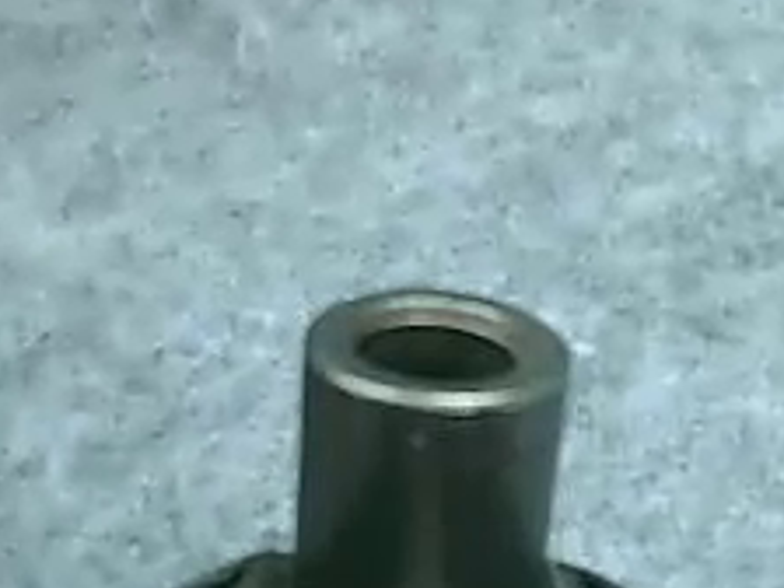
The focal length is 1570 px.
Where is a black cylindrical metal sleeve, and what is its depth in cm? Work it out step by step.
Pixel: (432, 390)
Endpoints: (298, 549), (546, 563)
Size in the image = √((546 - 298)² + (563 - 549)²) = 248 px
Real size ≈ 1.8 cm
Distance from the camera = focal length × real size / size in the image = 1570 × 1.8 / 248 = 11.4 cm
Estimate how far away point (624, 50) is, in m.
0.202
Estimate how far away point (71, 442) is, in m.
0.196
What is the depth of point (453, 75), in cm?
20.4
